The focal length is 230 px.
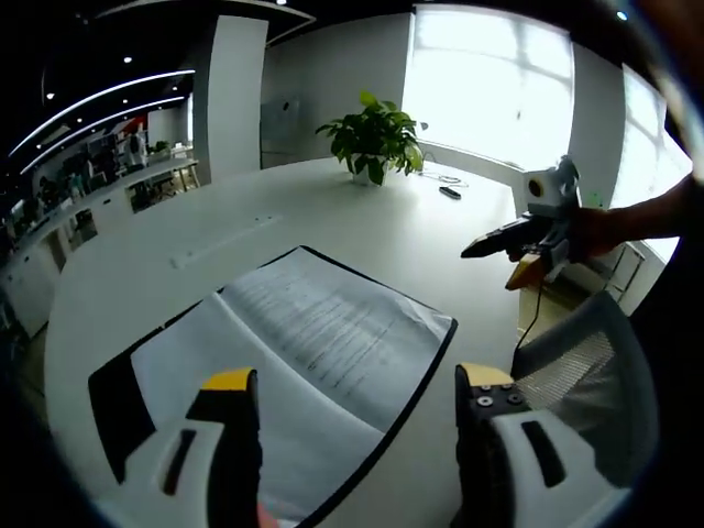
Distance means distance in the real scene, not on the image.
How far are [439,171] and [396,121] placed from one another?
77.4cm

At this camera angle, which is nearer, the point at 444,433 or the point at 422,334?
the point at 444,433

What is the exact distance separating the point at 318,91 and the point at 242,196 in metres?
2.593

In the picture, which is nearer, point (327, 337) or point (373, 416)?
point (373, 416)

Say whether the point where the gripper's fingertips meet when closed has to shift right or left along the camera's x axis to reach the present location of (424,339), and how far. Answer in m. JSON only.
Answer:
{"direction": "right", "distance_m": 0.080}

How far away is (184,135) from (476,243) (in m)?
7.063

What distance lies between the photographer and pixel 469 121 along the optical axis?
5.833ft

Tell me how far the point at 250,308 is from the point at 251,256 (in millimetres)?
154

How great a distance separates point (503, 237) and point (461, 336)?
0.486 ft

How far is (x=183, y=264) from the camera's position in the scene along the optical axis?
36.9cm

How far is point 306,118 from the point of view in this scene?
8.616ft

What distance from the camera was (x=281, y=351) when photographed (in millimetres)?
240

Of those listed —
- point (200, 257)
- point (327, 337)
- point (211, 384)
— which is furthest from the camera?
point (200, 257)

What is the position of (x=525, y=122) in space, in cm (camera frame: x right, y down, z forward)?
(160.8, -134.1, 145.3)

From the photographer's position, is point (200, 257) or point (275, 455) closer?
point (275, 455)

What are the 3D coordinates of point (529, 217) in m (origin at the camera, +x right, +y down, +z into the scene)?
(0.244, -0.065, 0.255)

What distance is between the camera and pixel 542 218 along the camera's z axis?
0.758 feet

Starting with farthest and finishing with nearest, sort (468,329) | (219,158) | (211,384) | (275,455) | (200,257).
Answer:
(219,158) > (200,257) > (468,329) > (275,455) > (211,384)

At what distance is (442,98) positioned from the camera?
179.1cm

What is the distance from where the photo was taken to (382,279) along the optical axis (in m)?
0.379

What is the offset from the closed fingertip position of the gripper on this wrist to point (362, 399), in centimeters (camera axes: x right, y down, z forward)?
(0.3, 7.6, 8.6)

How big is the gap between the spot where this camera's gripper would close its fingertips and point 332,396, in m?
0.117

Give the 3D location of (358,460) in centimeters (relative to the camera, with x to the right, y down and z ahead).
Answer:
(0.2, 17.3, 15.0)

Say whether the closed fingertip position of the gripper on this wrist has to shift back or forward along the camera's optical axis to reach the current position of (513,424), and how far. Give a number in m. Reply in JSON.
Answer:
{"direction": "back", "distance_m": 0.066}

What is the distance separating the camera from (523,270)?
18.4cm

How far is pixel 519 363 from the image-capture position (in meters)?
0.244

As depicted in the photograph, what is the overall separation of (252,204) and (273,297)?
0.448m
